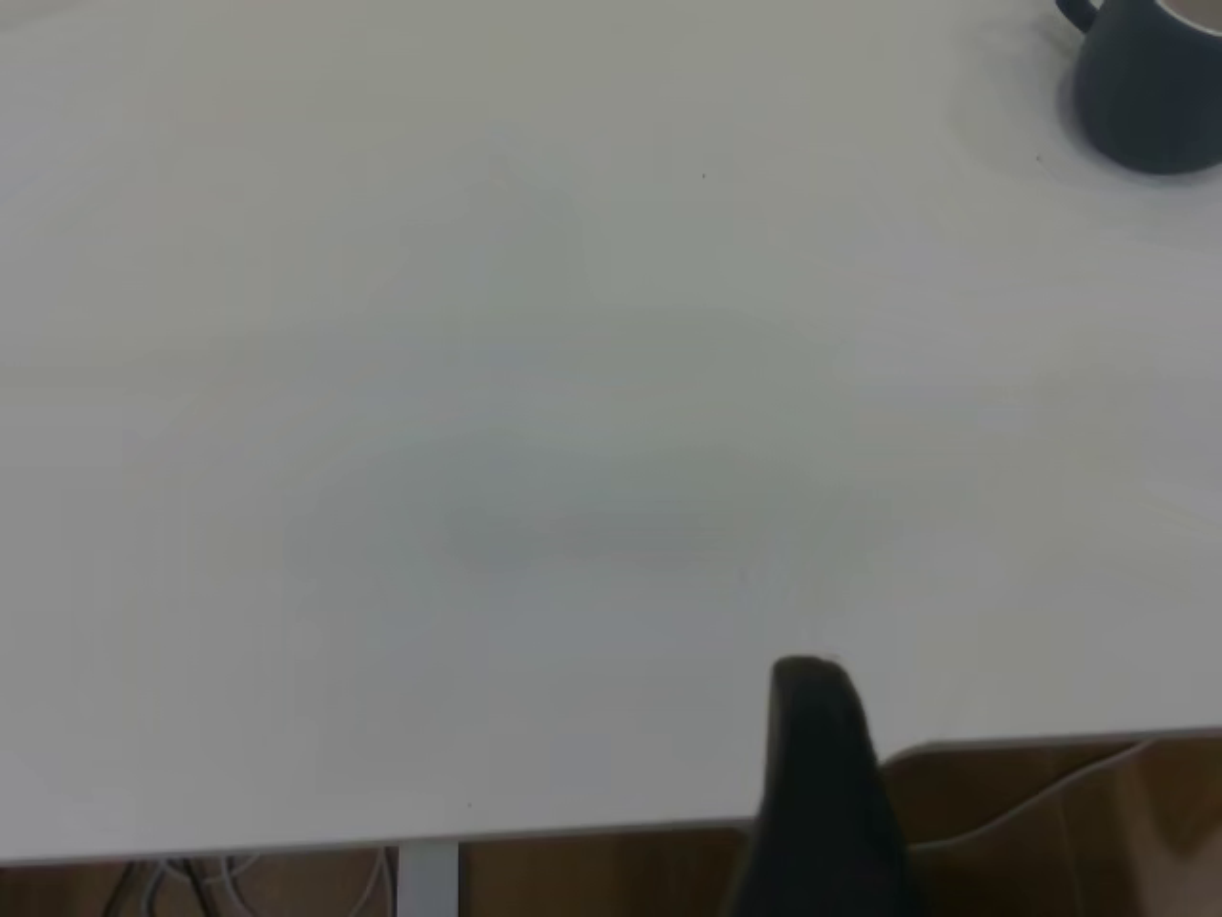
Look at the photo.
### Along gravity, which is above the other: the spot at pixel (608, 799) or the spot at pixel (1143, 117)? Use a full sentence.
Of the spot at pixel (608, 799) and the spot at pixel (1143, 117), the spot at pixel (1143, 117) is higher.

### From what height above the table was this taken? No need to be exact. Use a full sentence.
The lens's height over the table is 18 inches.

